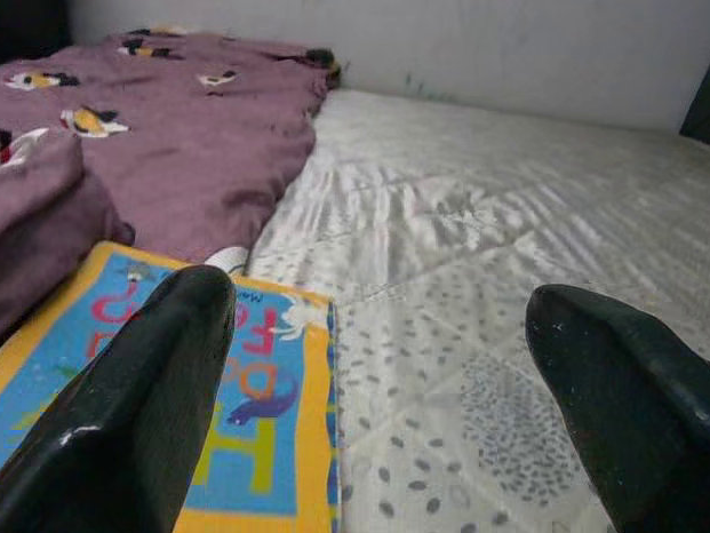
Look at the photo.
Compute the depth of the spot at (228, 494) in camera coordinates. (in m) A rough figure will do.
0.20 m
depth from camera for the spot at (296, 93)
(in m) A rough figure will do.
1.00 m
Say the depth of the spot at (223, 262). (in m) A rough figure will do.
0.36 m
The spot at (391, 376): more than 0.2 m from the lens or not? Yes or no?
yes
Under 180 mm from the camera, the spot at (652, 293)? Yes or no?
no
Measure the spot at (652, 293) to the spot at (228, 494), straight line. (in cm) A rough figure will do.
44 cm
